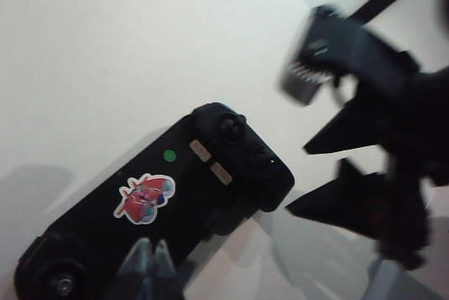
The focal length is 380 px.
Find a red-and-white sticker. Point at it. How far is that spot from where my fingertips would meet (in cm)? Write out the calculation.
Where the fingertips would meet: pixel (151, 258), depth ≈ 9.5 cm
Red-and-white sticker: pixel (148, 192), depth ≈ 28.4 cm
Ahead = object depth - fingertip depth = 28.4 - 9.5 = 18.9 cm
Right of the fingertips ≈ -2.0 cm
Down from the fingertips ≈ 2.7 cm
Distance = sqrt(ahead^2 + right^2 + down^2) = sqrt(18.9^2 + (-2.0)^2 + 2.7^2) = 19.2 cm
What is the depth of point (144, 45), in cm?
38.1
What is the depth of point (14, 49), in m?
0.325
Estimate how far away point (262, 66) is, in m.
0.432
